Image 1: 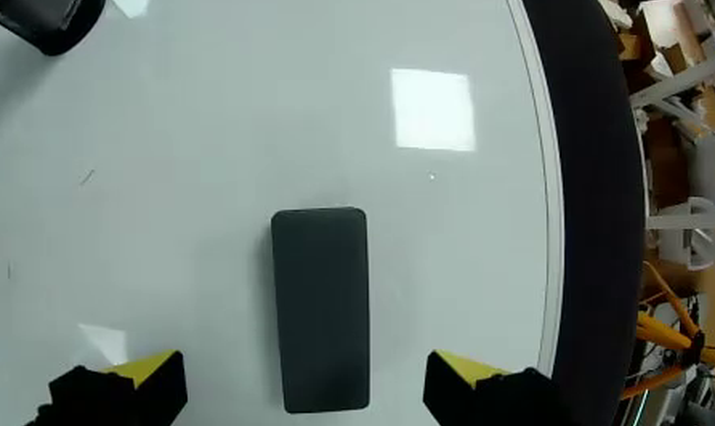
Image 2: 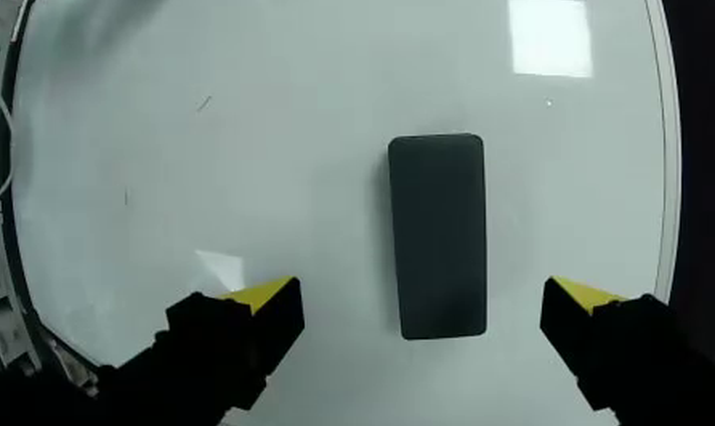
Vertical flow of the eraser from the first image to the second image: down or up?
Up
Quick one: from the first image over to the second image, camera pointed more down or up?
Down
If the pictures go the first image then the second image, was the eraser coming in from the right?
No
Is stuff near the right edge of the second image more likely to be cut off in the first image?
No
